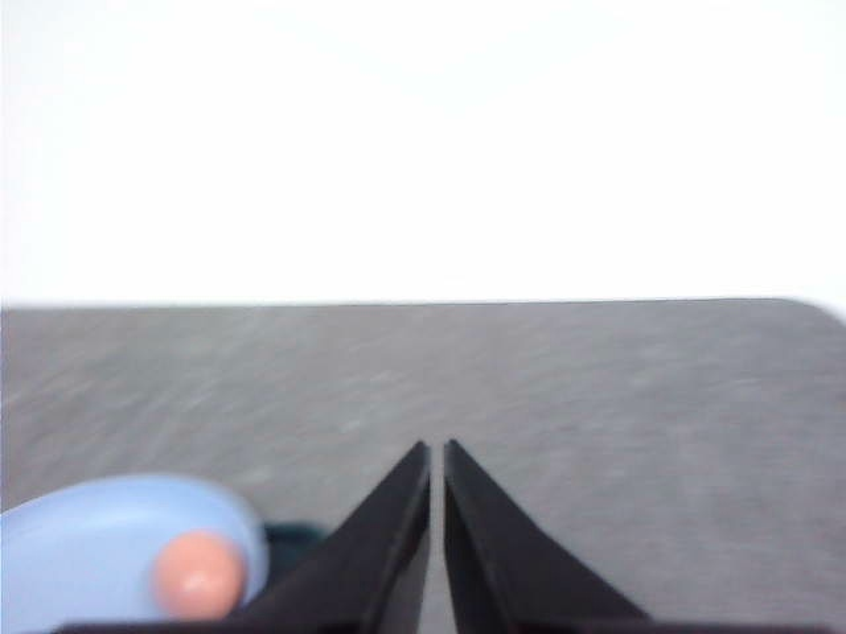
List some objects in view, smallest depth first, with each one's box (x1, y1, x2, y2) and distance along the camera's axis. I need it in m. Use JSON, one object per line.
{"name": "orange ball", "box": [153, 531, 246, 619], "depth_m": 0.321}
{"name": "blue plate", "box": [0, 476, 268, 634], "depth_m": 0.373}
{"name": "dark green object", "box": [264, 522, 327, 586], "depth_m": 0.390}

